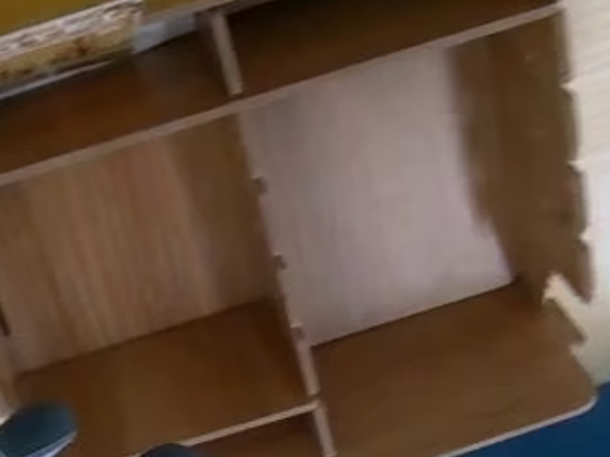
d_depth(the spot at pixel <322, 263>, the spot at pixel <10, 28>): 3.6 inches
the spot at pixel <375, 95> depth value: 12.5 inches
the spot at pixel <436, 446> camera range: 12.0 inches
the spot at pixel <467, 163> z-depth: 13.3 inches
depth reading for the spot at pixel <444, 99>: 12.8 inches
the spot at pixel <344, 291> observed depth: 13.3 inches
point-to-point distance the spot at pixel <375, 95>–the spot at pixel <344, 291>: 3.0 inches
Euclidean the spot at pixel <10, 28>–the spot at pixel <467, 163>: 7.0 inches
